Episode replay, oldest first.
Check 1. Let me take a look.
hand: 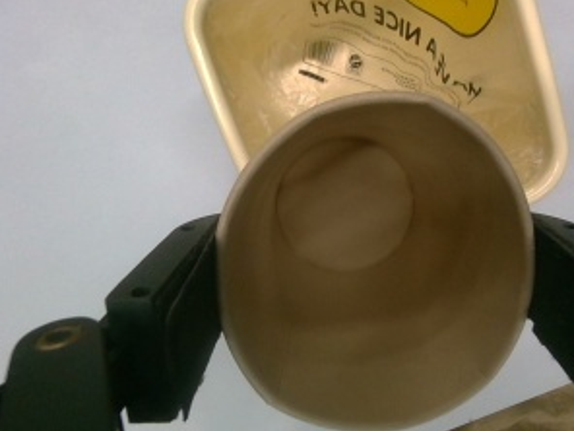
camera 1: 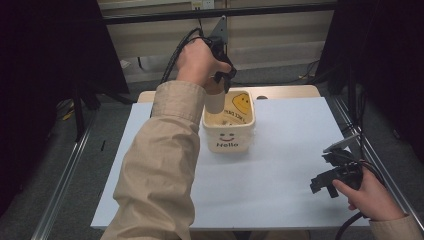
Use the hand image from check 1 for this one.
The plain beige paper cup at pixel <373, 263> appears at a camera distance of 16.4 centimeters.
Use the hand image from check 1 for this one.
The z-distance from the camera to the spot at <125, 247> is 36.5 centimeters.
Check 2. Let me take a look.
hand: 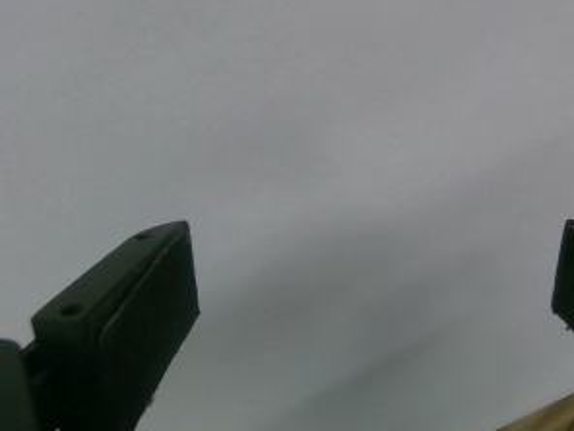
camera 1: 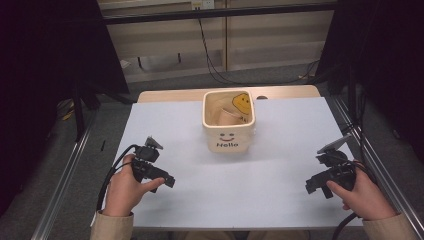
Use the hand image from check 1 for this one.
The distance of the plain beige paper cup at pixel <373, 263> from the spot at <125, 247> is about 26.1 centimeters.
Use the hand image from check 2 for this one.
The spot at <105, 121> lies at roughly 16.4 centimeters from the camera.
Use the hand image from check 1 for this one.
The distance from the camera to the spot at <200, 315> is 8.0 centimeters.
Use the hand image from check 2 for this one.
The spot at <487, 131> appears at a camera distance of 16.5 centimeters.
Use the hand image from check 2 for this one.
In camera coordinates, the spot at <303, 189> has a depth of 16.7 centimeters.
